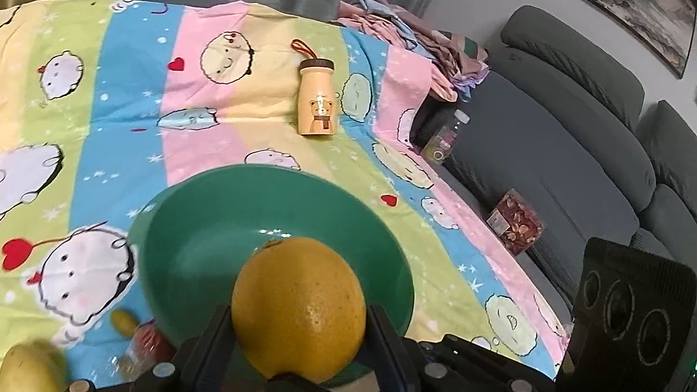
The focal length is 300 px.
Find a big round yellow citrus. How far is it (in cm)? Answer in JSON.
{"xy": [298, 304], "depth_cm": 9.4}
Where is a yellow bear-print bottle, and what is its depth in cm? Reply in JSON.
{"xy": [317, 114], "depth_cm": 48.2}
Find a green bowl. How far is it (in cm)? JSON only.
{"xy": [203, 228], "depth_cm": 26.9}
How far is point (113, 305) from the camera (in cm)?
21.2
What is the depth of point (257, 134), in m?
0.472
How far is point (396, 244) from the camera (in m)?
0.253
